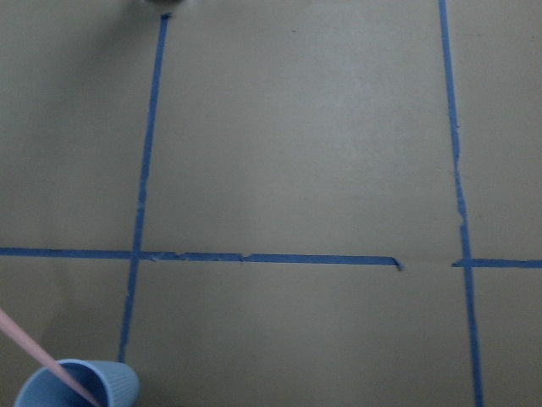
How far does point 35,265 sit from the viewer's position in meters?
0.466

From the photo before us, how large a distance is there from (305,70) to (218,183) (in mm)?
195

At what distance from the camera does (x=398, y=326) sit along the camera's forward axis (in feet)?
1.488

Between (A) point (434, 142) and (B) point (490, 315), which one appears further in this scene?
(A) point (434, 142)

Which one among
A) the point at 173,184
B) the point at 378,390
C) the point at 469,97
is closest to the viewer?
the point at 378,390

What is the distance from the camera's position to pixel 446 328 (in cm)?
45.3

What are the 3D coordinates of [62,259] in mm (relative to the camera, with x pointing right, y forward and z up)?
(-251, 468, -68)

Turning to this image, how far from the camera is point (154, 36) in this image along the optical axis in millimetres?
543

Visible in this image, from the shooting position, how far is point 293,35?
0.545 metres

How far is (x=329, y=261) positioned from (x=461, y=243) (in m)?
0.163

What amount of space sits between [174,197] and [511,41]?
0.512 meters

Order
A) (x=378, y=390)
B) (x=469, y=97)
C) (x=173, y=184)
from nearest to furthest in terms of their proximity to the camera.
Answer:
(x=378, y=390) < (x=173, y=184) < (x=469, y=97)

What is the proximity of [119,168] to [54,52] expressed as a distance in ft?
0.650

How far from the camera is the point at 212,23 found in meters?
0.549

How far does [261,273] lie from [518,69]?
44.6cm

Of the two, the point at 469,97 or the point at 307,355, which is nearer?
the point at 307,355

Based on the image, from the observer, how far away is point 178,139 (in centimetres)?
50.6

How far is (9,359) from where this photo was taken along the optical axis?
44.1 cm

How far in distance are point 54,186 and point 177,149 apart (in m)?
0.159

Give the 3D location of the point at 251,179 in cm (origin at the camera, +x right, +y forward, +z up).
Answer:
(-2.6, 49.4, 2.9)

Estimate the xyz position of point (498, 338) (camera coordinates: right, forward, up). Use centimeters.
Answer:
(26.2, 45.2, -15.8)

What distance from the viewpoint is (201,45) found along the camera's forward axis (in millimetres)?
540
